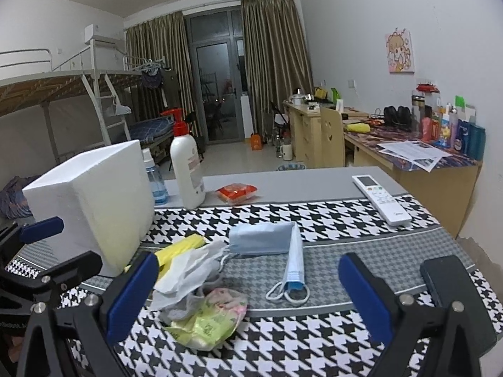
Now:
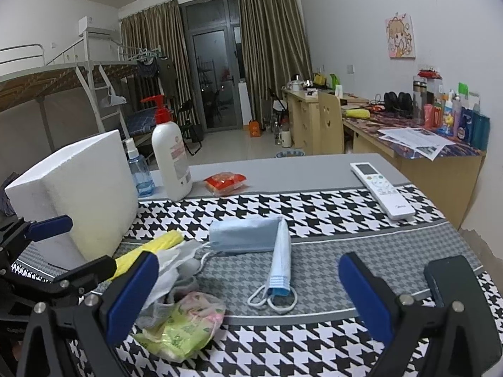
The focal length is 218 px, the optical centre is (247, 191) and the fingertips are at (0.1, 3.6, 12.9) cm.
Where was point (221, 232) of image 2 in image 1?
[240, 236]
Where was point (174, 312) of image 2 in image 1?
[203, 305]
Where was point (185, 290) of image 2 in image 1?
[211, 286]
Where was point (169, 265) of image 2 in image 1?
[200, 262]
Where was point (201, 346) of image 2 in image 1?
[227, 335]
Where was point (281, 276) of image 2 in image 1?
[297, 272]
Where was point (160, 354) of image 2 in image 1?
[190, 343]
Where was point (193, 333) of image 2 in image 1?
[222, 322]
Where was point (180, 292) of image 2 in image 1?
[208, 287]
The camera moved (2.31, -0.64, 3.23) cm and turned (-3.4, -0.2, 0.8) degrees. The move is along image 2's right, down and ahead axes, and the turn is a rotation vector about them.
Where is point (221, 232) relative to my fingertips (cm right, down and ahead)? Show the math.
In image 1: (240, 236)
Lens distortion: small
Without the rotation = (240, 236) rotated by (3.4, 0.2, -0.8) degrees = (241, 223)
Shift in x = 241 - 221 = 20 px
Pixels from centre = 241 - 247 = -6 px
Depth = (focal length * move right - pixels from centre * move ahead) / shift = (218 * 2.31 - (-6) * 3.23) / 20 = (503.58 - (-19.38)) / 20 = 522.96 / 20 = 26.1 cm
Right of the camera = (x - centre x) * depth / focal length = (221 - 247) * 26.1 / 218 = -3.1 cm
Down from the camera = (y - centre y) * depth / focal length = (232 - 191) * 26.1 / 218 = 4.9 cm
Offset = (right, down, depth) - fingertips = (-3.1, 4.9, 26.1) - (0.1, 3.6, 12.9) = (-3.2, 1.3, 13.2) cm
Would the fingertips close on that exact spot? no
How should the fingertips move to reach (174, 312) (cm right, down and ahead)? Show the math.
In image 1: (203, 305)
Lens distortion: too large to triangulate
Depth: about 15.9 cm
Right of the camera: about -6.3 cm
Down from the camera: about 10.4 cm
Offset = (right, down, depth) - fingertips = (-6.3, 10.4, 15.9) - (0.1, 3.6, 12.9) = (-6.4, 6.8, 3.0) cm
Would the fingertips close on that exact spot? no
